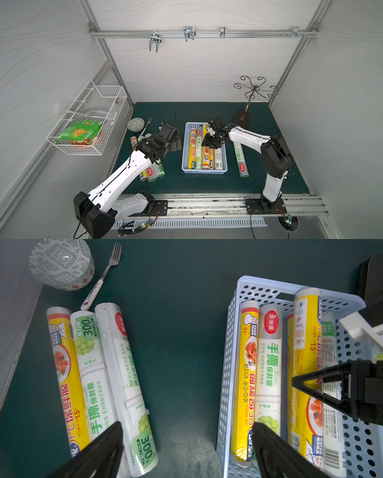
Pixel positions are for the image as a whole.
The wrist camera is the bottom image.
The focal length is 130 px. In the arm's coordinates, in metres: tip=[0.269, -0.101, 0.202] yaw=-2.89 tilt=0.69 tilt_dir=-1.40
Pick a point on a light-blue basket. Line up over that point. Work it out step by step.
Light-blue basket: at (226, 363)
Where the gripper would land: (184, 403)
Offset right in the image ~ 0.085 m
Offset up in the image ~ 0.075 m
Image right, in the arm's axes = (cos(yaw), sin(yaw)) = (cos(-2.89), sin(-2.89)) = (-0.969, -0.249)
Image up, in the arm's axes = (-sin(yaw), cos(yaw)) = (0.249, -0.969)
Move = offset right * image right + offset up * image up = 0.085 * (-0.969, -0.249) + 0.075 * (0.249, -0.969) = (-0.064, -0.094) m
Target = tip + move = (0.269, -0.101) + (-0.064, -0.094) = (0.205, -0.195) m
Distance to move = sqrt((-0.064)**2 + (-0.094)**2) = 0.114 m
Already lined up (within 0.02 m)? 0.114 >= 0.02, so no
